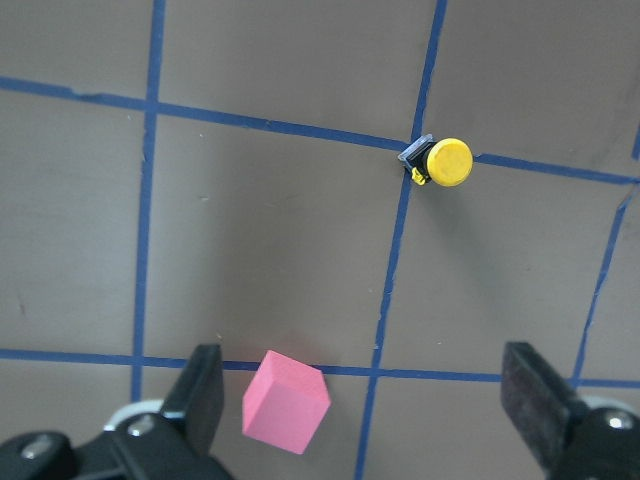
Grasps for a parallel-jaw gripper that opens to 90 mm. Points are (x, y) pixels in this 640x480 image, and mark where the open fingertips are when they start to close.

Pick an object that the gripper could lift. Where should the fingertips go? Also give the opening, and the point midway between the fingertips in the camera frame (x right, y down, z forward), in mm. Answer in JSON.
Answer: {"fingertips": [[238, 412], [331, 393]], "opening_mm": 90, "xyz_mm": [-41, 158, 449]}

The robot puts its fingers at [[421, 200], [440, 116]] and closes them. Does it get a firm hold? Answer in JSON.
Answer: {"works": true}

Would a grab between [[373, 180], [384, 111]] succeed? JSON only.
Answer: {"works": false, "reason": "misses"}

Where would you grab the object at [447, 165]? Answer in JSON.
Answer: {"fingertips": [[429, 193], [444, 126]]}

